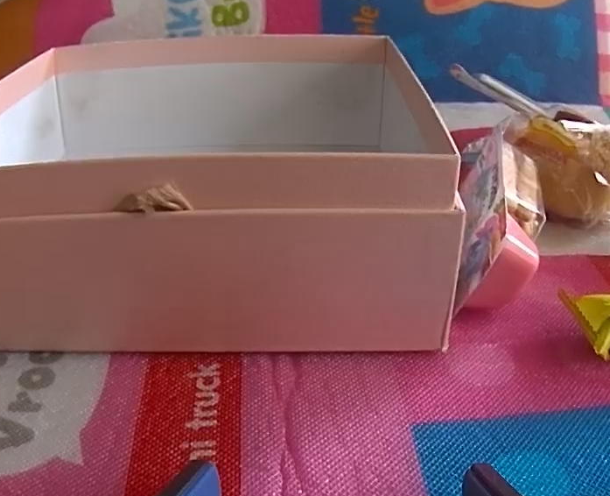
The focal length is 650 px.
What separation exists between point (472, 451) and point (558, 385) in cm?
4.5

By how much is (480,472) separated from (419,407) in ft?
0.203

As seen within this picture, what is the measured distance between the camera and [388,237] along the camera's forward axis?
0.616 ft

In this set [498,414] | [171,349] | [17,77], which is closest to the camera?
[498,414]

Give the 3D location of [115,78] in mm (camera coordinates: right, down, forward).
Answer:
(-103, -94, 339)

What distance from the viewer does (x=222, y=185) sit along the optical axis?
0.598ft

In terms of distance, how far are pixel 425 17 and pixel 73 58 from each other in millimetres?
231

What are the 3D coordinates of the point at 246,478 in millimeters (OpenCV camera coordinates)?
(-16, 60, 165)

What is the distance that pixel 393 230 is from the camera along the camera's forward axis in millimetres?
187

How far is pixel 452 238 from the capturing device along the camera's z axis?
0.616 ft

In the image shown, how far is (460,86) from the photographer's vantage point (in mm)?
428

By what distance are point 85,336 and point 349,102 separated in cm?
19.2

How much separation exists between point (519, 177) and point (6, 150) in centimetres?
23.3

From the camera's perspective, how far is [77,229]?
18.7 centimetres

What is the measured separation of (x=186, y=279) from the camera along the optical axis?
0.640 feet

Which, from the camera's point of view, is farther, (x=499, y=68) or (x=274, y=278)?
(x=499, y=68)

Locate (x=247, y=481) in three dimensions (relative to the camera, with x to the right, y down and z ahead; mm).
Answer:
(-16, 61, 164)

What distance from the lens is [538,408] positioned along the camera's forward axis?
18.8 centimetres

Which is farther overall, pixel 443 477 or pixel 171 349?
pixel 171 349

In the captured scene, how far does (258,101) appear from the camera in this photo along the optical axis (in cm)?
33.7

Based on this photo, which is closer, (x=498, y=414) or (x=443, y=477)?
(x=443, y=477)

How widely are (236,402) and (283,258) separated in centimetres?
4.5

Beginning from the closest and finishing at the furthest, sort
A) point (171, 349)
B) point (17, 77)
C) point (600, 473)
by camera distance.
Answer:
point (600, 473)
point (171, 349)
point (17, 77)
